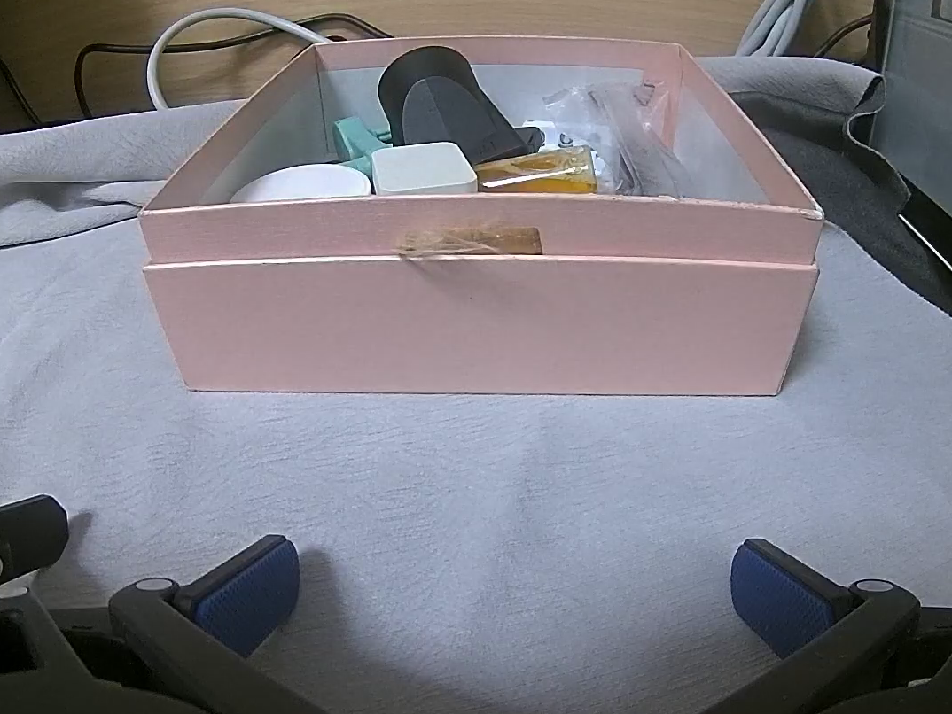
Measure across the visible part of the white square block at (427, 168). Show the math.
Actual span ≈ 3.6 cm
Edge pixels: (371, 170), (472, 168)
Apparent span = sqrt((472 - 371)^2 + (170 - 168)^2) = 101 px
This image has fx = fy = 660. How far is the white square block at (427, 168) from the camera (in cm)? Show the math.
Depth = focal length * actual span / apparent span = 660 * 3.6 / 101 = 23.5 cm
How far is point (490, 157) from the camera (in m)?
0.283
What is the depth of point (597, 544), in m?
0.165
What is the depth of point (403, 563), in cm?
16.0
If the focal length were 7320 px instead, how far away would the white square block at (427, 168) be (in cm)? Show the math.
Depth = focal length * actual span / apparent span = 7320 * 3.6 / 101 = 260.9 cm
